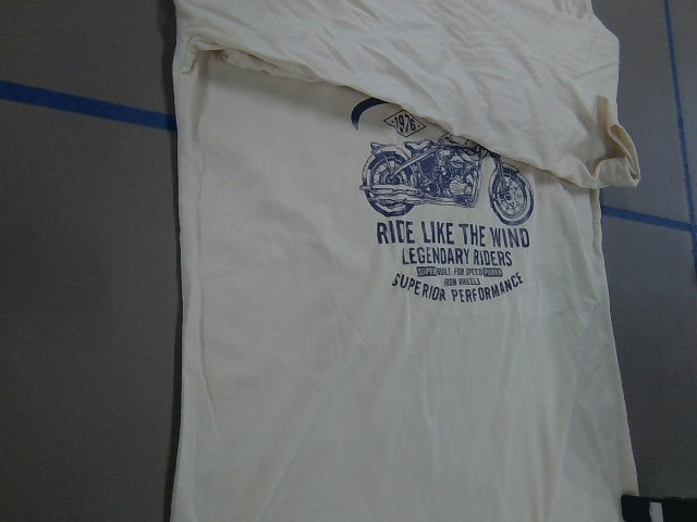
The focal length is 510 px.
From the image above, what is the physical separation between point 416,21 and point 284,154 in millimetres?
178

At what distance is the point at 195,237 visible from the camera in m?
0.30

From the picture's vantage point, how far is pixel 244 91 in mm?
325

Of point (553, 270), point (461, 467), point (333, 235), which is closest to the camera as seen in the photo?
point (333, 235)

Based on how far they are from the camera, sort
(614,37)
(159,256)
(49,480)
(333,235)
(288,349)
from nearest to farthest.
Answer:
(49,480) → (159,256) → (288,349) → (333,235) → (614,37)

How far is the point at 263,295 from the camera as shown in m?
0.31

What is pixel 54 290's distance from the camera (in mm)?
257

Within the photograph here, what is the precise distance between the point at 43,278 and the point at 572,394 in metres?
0.40

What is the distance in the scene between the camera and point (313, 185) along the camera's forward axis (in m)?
0.34

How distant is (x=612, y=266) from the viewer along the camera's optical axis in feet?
1.63

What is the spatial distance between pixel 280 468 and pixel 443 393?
131mm

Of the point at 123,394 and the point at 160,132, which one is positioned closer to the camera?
the point at 123,394

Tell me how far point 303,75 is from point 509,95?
205mm

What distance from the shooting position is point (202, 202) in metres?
0.30

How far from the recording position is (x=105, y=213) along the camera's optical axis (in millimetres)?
274

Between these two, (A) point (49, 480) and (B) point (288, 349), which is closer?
(A) point (49, 480)

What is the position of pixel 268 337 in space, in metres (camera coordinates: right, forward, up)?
(-0.049, 0.308, -0.045)

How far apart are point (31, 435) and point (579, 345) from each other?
0.41m

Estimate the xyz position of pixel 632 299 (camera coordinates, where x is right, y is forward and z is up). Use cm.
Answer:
(28.3, 50.6, -3.6)

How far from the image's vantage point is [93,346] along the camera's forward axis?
262 millimetres

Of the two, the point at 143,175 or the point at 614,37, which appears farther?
the point at 614,37

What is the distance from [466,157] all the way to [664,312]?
29.7 centimetres

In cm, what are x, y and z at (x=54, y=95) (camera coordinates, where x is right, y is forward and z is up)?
(-15.8, 27.0, 9.1)
